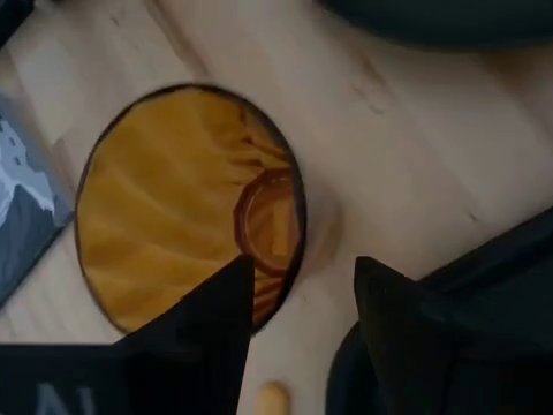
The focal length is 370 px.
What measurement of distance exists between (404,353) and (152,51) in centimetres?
26.4

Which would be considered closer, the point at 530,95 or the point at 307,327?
the point at 530,95

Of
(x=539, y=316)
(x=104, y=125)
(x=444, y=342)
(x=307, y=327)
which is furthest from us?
(x=104, y=125)

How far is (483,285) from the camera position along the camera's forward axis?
17.2 centimetres

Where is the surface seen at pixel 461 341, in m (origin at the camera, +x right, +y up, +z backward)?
(0.030, -0.022, -0.060)

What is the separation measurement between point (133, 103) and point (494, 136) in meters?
0.225

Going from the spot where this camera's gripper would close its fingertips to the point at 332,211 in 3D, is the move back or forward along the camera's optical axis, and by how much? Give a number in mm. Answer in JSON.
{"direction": "forward", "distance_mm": 102}

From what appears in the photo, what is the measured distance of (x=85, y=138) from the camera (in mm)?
287

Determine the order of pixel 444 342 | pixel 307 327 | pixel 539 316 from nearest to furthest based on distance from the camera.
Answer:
pixel 444 342 → pixel 539 316 → pixel 307 327

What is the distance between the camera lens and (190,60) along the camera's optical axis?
25.4 centimetres

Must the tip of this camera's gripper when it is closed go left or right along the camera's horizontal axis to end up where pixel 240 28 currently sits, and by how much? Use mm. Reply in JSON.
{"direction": "left", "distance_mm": 34}

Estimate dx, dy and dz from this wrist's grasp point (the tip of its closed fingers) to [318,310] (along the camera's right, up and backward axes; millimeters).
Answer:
(13, -38, -102)

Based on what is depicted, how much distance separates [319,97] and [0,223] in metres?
0.285

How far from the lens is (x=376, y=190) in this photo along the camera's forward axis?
0.203 metres

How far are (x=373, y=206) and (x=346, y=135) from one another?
0.142ft

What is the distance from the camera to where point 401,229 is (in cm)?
19.7

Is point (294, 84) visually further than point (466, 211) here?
Yes

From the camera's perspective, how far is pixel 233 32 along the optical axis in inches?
9.53

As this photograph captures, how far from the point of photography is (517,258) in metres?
0.162

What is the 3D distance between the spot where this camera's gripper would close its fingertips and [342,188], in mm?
108

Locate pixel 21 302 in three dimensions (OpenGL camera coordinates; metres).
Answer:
(-0.212, -0.079, -0.307)

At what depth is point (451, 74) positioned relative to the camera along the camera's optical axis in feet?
0.628

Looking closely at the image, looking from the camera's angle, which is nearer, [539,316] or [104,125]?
[539,316]

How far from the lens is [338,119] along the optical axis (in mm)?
213

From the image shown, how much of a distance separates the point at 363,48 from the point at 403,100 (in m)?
0.039

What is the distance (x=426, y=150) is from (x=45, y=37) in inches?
12.41

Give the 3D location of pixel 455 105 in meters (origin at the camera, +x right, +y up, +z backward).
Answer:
(0.092, 0.052, -0.190)
